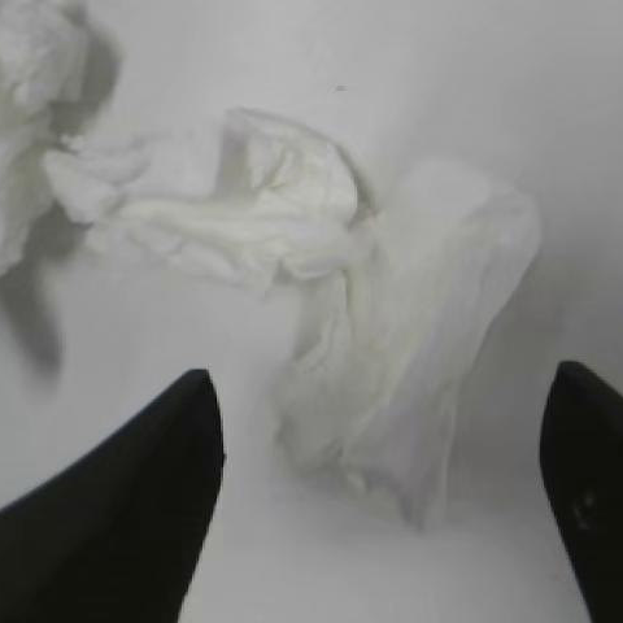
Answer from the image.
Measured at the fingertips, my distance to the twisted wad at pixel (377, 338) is 2cm.
